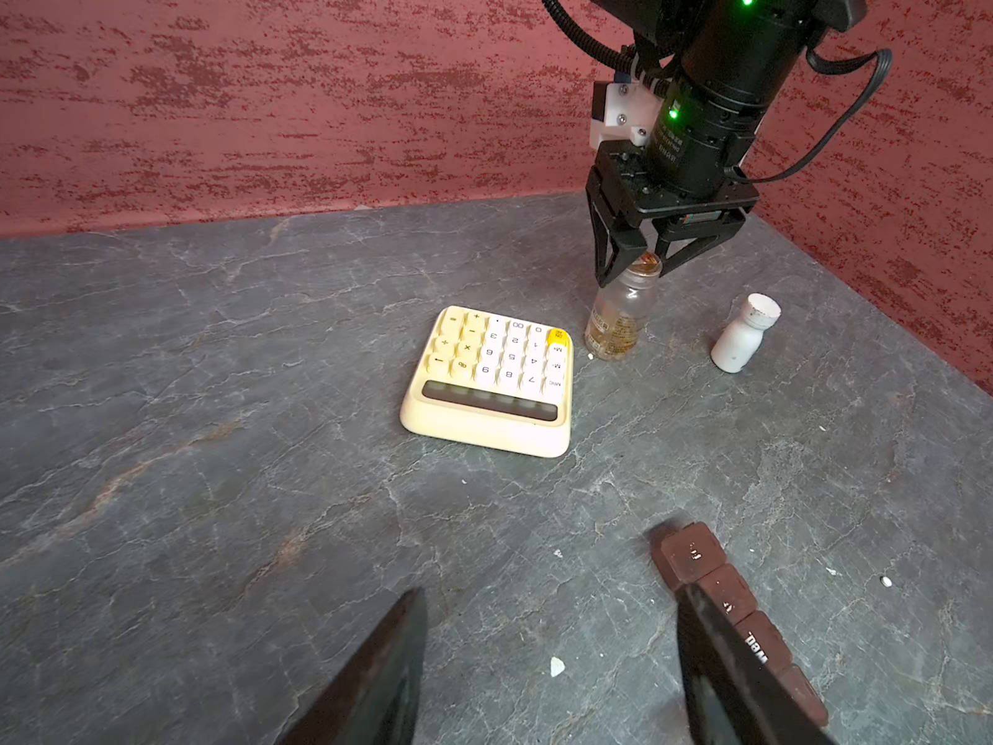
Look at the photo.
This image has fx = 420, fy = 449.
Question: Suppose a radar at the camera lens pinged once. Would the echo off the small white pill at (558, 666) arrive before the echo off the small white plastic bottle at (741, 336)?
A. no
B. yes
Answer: B.

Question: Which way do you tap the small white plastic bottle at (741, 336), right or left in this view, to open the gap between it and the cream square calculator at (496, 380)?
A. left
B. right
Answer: B.

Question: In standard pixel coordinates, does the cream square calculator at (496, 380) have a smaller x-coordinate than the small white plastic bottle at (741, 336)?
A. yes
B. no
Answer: A.

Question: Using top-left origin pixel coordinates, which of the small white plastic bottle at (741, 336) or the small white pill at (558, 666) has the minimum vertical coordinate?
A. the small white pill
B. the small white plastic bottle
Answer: B.

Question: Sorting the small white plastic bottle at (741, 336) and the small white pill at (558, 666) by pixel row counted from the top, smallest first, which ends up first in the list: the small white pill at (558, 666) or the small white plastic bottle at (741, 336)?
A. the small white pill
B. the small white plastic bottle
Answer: B.

